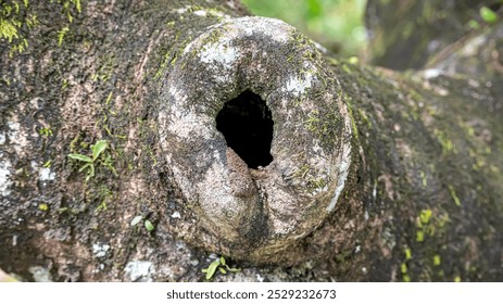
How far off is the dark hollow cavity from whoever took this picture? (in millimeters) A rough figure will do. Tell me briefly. Roughly 490 millimeters from the viewpoint.
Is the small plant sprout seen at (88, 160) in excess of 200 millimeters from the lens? Yes.
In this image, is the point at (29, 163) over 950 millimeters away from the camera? No.
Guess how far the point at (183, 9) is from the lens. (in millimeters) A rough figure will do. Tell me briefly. 488 millimeters from the camera.
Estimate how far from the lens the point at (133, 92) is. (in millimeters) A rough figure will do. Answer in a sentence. The depth is 463 millimeters.
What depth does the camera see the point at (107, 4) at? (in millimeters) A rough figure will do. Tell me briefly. 475 millimeters.
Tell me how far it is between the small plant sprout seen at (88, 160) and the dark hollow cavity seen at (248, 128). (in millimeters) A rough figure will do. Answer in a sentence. I'd say 98 millimeters.
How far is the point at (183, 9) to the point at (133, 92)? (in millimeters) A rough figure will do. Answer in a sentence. The distance is about 63 millimeters.
